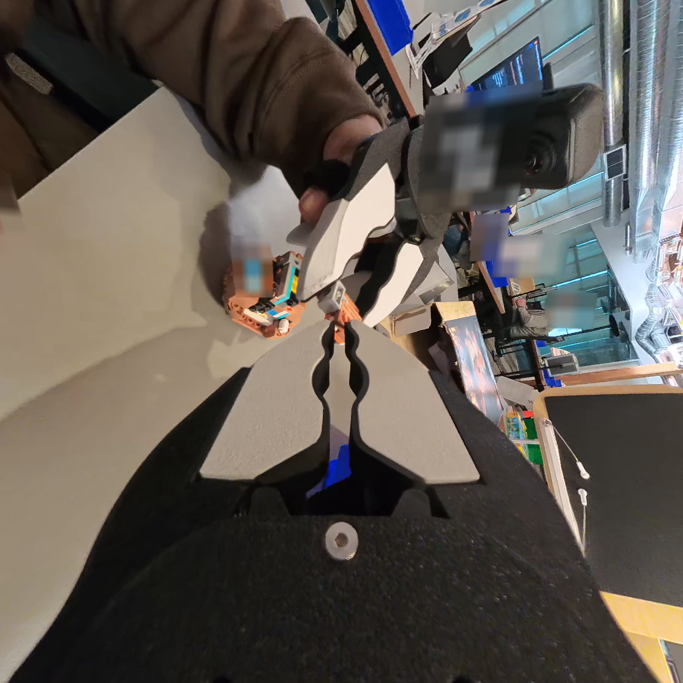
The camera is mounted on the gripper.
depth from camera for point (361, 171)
Around 5.9 in.
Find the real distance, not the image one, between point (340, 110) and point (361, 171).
Around 4.0 in.
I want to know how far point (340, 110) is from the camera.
Around 8.3 in.
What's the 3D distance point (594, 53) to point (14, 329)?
Around 291.7 in.
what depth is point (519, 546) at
Around 2.1 in.
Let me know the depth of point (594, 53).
Around 174.6 in.
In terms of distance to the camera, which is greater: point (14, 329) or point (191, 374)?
Point (191, 374).
